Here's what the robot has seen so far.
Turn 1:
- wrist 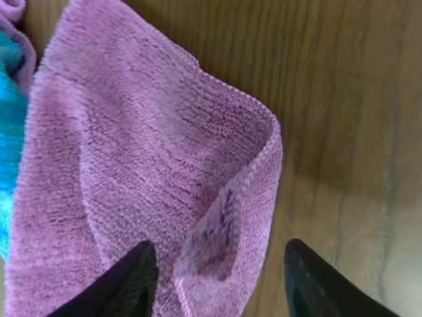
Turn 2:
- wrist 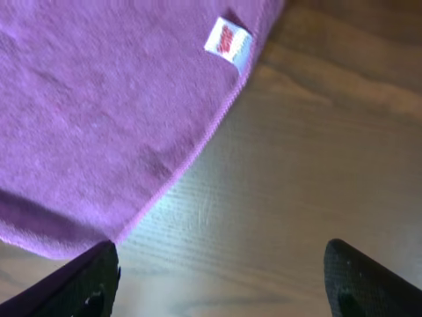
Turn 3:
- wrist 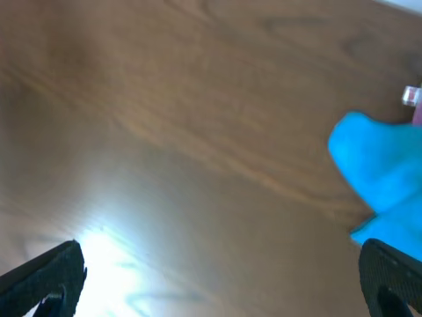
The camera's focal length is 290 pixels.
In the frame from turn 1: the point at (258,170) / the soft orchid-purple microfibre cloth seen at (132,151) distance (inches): 3.1
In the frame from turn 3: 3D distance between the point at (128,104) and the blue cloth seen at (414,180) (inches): 16.8
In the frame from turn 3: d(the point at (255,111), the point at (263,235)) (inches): 7.4
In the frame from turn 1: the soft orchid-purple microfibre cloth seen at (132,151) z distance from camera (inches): 6.0
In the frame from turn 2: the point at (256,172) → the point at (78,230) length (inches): 6.3
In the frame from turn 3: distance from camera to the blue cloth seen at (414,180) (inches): 14.7
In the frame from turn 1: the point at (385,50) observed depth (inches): 3.7
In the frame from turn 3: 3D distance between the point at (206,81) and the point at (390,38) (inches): 11.7
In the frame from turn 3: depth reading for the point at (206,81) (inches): 17.8
